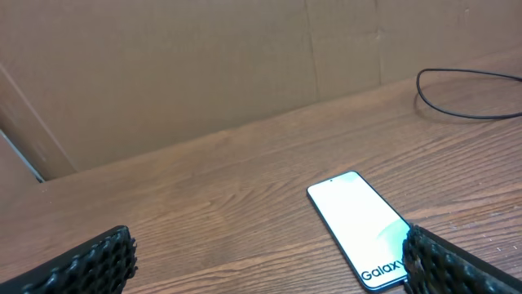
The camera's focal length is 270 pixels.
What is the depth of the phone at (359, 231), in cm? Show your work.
Actual size ≈ 7.6 cm
Opposite edges: (337, 245), (395, 210)
Size in pixels = √((395 - 337)² + (245 - 210)²) = 68 px
Distance = focal length · actual size / size in pixels = 270 · 7.6 / 68 = 30.2 cm
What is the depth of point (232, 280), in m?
0.279
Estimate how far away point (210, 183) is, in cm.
44.8
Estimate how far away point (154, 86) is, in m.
0.591
